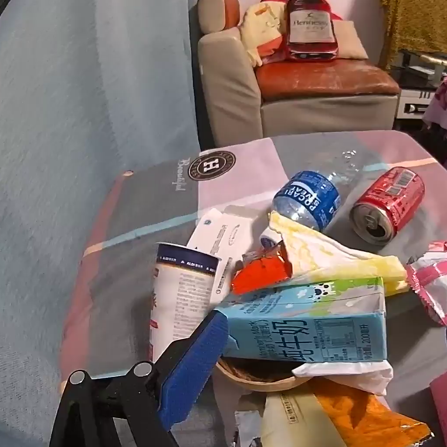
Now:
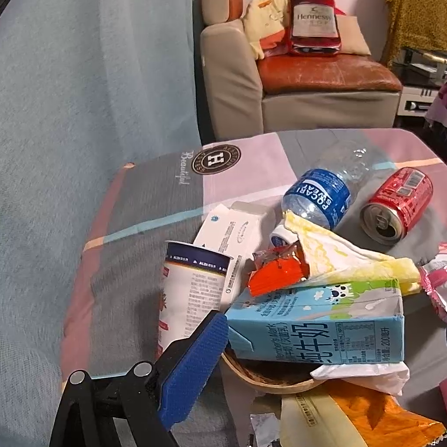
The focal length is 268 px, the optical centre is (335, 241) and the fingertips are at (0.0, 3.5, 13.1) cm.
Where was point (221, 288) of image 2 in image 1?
[210, 288]
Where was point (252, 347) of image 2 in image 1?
[237, 345]
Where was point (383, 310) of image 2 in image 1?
[363, 307]
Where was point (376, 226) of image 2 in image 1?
[366, 226]
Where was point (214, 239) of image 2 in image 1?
[206, 242]
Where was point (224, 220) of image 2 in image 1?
[216, 223]
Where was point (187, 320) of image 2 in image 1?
[175, 319]
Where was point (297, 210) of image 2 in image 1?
[286, 211]
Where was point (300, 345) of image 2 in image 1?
[282, 343]
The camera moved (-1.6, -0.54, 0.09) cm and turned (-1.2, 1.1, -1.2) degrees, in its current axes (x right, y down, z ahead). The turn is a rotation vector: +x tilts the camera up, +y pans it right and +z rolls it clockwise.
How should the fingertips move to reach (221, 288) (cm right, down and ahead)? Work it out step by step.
Match in image 1: (210, 288)
Lens distortion: too large to triangulate
Depth by eye ≈ 18.9 cm
Right of the camera ≈ -8.6 cm
Down from the camera ≈ 3.6 cm
Offset = (right, down, depth) - fingertips = (-8.6, 3.6, 18.9) - (0.0, 3.5, 13.1) = (-8.6, 0.1, 5.8) cm
Is that point where the fingertips would close? no
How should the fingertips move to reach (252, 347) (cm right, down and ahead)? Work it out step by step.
Match in image 1: (237, 345)
Lens distortion: too large to triangulate
Depth by eye ≈ 16.8 cm
Right of the camera ≈ -5.7 cm
Down from the camera ≈ 7.3 cm
Offset = (right, down, depth) - fingertips = (-5.7, 7.3, 16.8) - (0.0, 3.5, 13.1) = (-5.7, 3.8, 3.7) cm
Is that point where the fingertips would close? no
